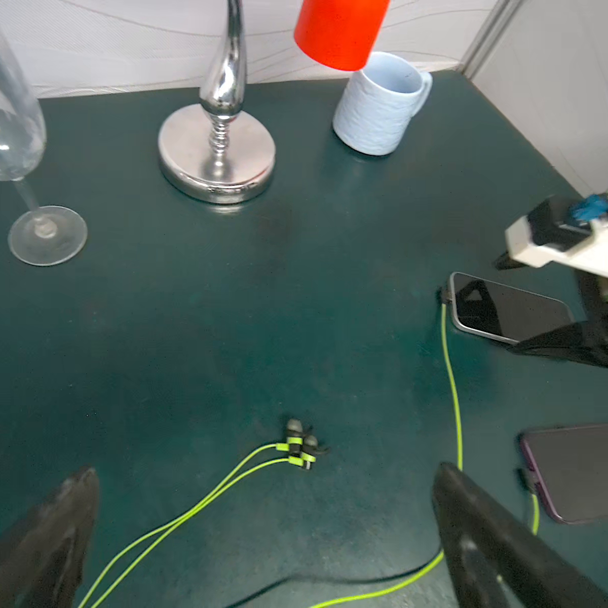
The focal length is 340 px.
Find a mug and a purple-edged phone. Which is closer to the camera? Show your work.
Mug: pixel (386, 93), depth ≈ 42.3 cm
Purple-edged phone: pixel (599, 469), depth ≈ 32.3 cm
Comparison: 32.3 < 42.3
Answer: purple-edged phone
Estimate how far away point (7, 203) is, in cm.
35.4
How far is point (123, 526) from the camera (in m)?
0.245
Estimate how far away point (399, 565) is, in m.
0.263
